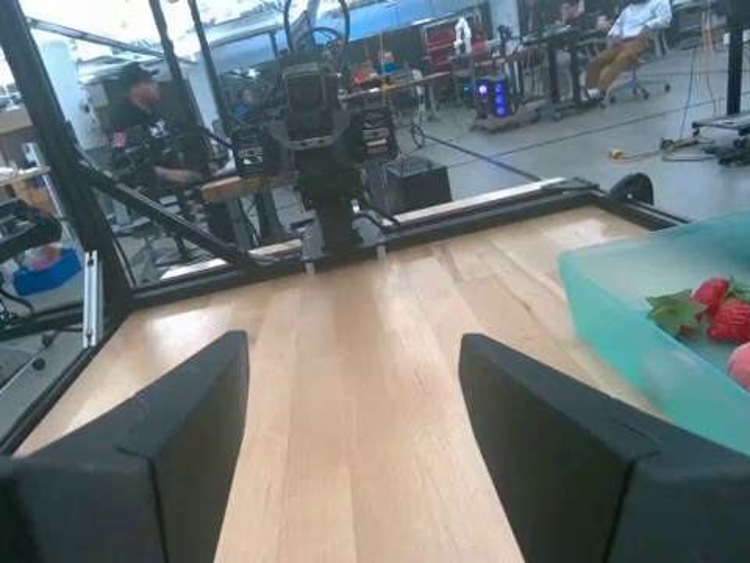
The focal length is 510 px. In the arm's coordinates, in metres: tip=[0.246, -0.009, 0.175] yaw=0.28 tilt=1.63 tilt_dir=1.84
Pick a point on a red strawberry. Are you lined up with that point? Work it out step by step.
Red strawberry: at (730, 327)
Where the gripper would land, going straight down: below the picture
Offset right in the picture ~ 0.263 m
Offset up in the picture ~ 0.244 m
Picture right, in the arm's axes = (cos(yaw), sin(yaw)) = (cos(0.28), sin(0.28)) = (0.961, 0.276)
Picture up, in the arm's axes = (-sin(yaw), cos(yaw)) = (-0.276, 0.961)
Move = offset right * picture right + offset up * picture up = 0.263 * (0.961, 0.276) + 0.244 * (-0.276, 0.961) = (0.185, 0.307) m
New position = tip + move = (0.246, -0.009) + (0.185, 0.307) = (0.431, 0.298) m
Distance to move = sqrt(0.185**2 + 0.307**2) = 0.358 m
Lined up (within 0.02 m)? 0.358 >= 0.02, so no
